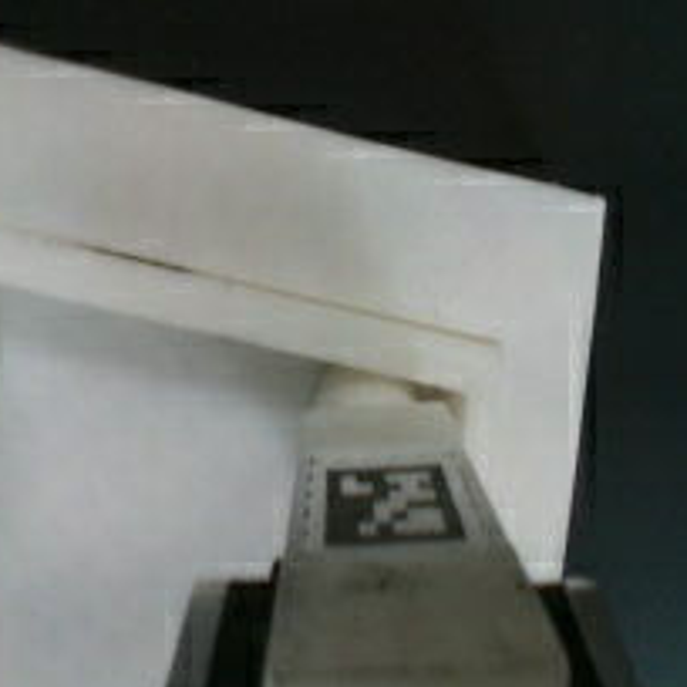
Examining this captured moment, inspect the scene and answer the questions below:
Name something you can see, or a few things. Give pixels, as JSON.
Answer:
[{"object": "black-and-white tag", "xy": [388, 510]}]

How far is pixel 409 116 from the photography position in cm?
14.0

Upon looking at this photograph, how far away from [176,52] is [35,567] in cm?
9.0

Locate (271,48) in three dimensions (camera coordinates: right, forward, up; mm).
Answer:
(-19, 138, 43)

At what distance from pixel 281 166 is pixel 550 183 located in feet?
0.245

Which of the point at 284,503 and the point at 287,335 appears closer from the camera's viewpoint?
the point at 287,335

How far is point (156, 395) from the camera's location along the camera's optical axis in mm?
147

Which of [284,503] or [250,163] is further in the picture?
[284,503]

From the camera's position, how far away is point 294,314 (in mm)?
118

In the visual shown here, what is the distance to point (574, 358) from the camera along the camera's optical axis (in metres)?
0.121

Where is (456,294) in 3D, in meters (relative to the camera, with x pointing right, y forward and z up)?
(0.025, 0.118, 0.006)

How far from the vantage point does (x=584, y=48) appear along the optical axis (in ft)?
0.455

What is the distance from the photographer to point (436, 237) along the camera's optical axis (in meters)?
0.116

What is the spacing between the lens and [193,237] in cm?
11.6

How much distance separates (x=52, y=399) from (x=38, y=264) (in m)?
0.037

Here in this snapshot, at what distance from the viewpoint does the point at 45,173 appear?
11.5 centimetres

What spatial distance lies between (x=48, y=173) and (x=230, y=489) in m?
0.064
